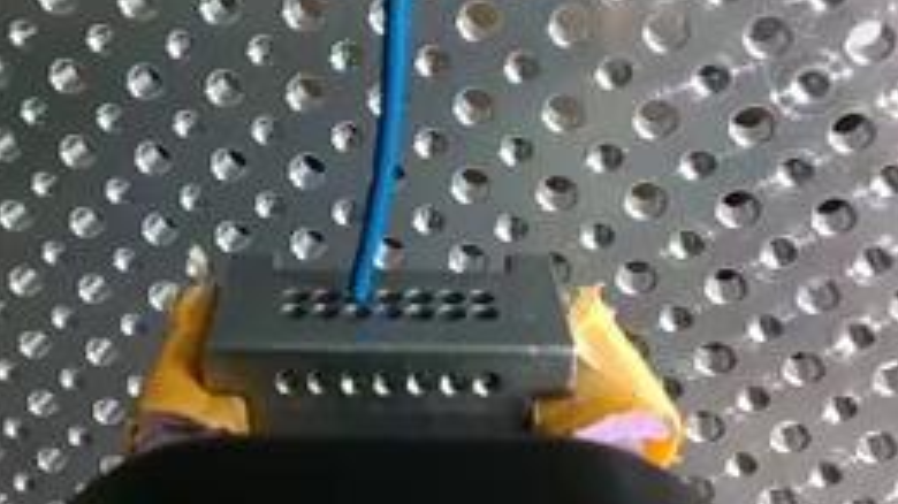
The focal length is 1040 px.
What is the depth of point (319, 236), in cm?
26.2
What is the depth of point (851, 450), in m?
0.26
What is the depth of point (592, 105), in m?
0.23
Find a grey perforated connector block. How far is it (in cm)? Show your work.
Location: (433, 360)
Edges: (205, 346), (571, 346)
Apparent span = 571 - 205 = 366 px
Physical span ≈ 4.0 cm
Distance from the camera = focal length · physical span / apparent span = 1040 · 4.0 / 366 = 11.4 cm
